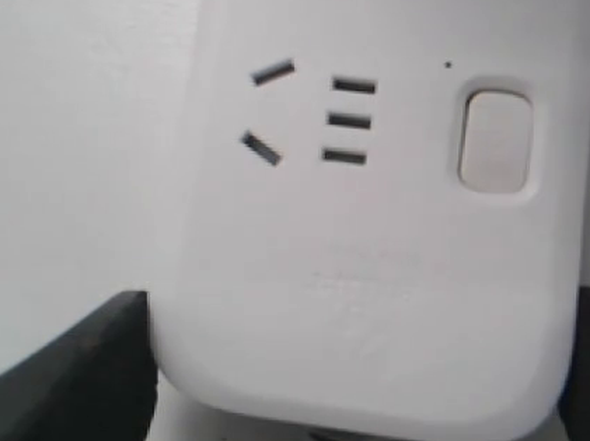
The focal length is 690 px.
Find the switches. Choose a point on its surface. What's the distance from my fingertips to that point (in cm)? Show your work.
Where the fingertips would meet: at (363, 366), depth ≈ 12.0 cm
Switches: at (495, 142), depth ≈ 11.0 cm
Ahead = object depth - fingertip depth = 11.0 - 12.0 = -1.0 cm
Right of the fingertips ≈ 2.1 cm
Down from the fingertips ≈ -3.8 cm
Distance = √(ahead² + right² + down²) = √((-1.0)² + 2.1² + (-3.8)²) = 4.5 cm
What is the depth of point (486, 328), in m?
0.104
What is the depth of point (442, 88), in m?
0.110
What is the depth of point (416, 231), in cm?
10.6
